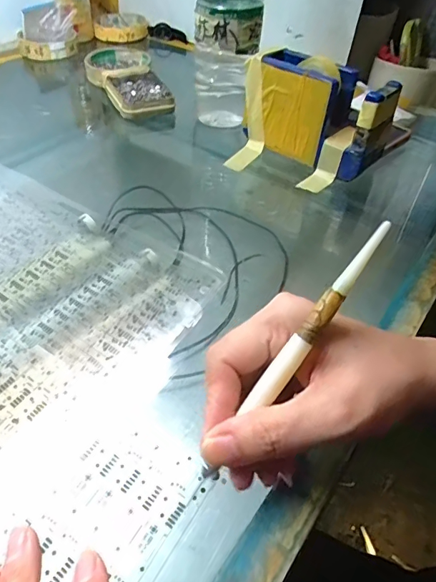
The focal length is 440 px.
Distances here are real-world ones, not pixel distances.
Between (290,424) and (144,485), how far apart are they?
7.8 centimetres

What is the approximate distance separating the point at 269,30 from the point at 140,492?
2.010 ft

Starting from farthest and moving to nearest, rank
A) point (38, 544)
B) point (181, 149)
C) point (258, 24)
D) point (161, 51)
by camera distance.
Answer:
point (181, 149)
point (161, 51)
point (258, 24)
point (38, 544)

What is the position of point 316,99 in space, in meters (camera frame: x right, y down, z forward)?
(0.084, -0.166, 0.378)

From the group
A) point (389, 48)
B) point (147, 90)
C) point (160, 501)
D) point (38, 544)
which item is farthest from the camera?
point (389, 48)

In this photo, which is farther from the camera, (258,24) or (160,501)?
(258,24)

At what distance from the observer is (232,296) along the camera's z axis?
53.1cm

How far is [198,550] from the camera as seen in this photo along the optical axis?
19.5 centimetres

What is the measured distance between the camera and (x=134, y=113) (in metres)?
0.472

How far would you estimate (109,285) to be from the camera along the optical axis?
0.296 metres

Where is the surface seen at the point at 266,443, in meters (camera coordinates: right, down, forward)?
(0.019, 0.061, 0.184)

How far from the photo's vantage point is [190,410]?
0.233 m

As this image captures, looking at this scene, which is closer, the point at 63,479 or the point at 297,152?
the point at 63,479

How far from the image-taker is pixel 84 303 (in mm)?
284

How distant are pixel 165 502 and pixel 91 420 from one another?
0.056m

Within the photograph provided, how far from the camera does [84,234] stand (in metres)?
0.334

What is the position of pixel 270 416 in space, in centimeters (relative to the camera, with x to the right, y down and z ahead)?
(2.1, 5.2, 18.8)

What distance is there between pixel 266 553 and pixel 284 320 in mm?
100

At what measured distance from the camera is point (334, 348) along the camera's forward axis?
20.0 centimetres

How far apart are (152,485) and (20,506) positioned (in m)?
0.059

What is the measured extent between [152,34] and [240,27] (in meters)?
0.361

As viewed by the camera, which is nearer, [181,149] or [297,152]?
[297,152]

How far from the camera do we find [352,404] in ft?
0.610
